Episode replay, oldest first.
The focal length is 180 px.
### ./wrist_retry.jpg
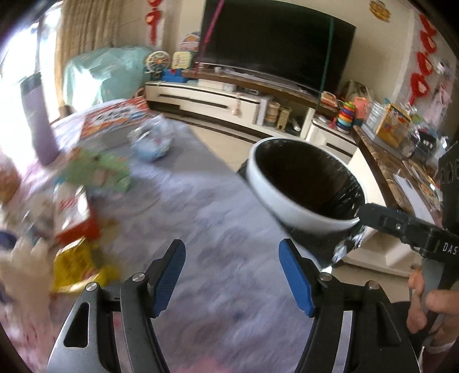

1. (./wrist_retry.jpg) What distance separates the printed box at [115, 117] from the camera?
11.9 inches
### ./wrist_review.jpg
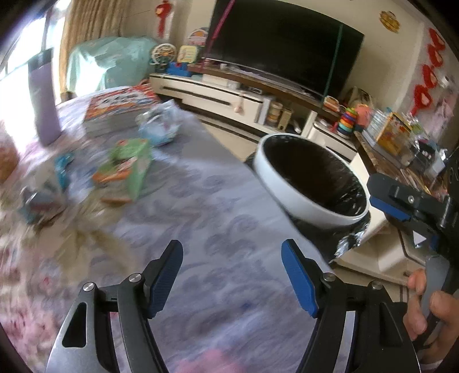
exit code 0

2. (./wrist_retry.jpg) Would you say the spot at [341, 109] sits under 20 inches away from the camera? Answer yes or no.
No
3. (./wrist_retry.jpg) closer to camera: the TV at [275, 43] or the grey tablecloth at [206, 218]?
The grey tablecloth
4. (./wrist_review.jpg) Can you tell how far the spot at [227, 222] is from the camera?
7.2 inches
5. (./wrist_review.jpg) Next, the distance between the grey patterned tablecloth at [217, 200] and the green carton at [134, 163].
4.0 inches
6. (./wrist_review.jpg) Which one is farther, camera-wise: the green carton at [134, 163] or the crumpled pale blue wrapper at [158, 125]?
The crumpled pale blue wrapper
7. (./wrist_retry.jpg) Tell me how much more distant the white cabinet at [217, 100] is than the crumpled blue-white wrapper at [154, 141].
38.3 inches
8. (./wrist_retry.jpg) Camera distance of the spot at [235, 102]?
46.8 inches
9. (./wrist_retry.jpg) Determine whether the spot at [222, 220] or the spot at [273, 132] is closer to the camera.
The spot at [222, 220]
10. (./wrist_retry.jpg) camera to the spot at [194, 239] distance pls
7.0 inches
